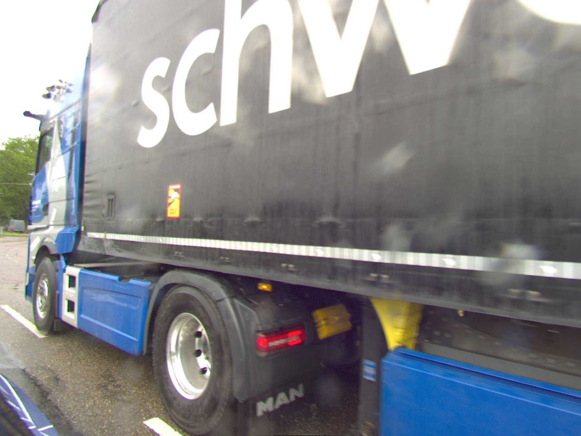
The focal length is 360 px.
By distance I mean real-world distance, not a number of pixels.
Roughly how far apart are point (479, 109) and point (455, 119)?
107mm

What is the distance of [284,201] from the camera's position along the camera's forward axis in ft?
6.56

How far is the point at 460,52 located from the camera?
138 centimetres

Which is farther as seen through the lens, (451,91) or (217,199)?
(217,199)

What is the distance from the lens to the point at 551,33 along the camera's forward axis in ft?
3.94

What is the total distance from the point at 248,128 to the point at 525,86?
1.46m

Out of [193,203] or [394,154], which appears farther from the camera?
[193,203]

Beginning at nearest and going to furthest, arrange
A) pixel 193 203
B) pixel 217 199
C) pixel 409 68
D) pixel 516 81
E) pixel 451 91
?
pixel 516 81 → pixel 451 91 → pixel 409 68 → pixel 217 199 → pixel 193 203

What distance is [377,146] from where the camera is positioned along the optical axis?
5.36ft

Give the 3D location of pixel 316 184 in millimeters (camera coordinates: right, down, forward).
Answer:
(134, -167, 1835)

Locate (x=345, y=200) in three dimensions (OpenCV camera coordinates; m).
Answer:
(0.27, -0.08, 1.74)

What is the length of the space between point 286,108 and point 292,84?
0.13 metres

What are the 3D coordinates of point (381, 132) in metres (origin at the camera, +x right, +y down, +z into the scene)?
(0.41, -0.37, 1.60)

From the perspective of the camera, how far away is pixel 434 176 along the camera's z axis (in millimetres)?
1456

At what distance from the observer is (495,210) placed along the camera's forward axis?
1.30 meters

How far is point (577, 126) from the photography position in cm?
116

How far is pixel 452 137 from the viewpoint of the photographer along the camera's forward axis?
1393 mm

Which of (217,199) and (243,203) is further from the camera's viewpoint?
(217,199)

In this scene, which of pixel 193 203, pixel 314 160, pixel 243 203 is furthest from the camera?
pixel 193 203

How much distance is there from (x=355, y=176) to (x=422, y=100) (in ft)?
1.42

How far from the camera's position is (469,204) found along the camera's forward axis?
1.37 meters

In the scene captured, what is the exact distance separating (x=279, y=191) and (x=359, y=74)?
71 cm

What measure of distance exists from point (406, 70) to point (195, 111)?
1625 mm
